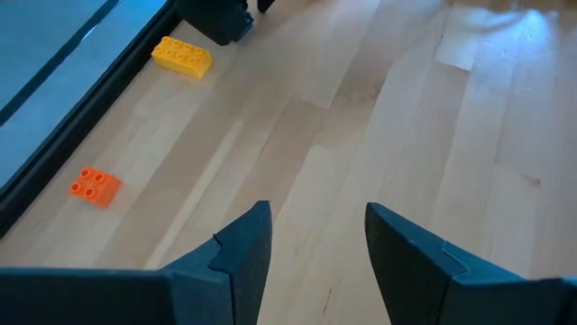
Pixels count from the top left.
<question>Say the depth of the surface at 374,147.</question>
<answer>12.7 inches</answer>
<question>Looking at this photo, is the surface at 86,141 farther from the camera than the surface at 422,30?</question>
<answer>No</answer>
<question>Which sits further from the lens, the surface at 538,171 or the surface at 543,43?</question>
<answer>The surface at 543,43</answer>
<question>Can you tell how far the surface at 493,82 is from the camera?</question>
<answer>13.9 inches</answer>
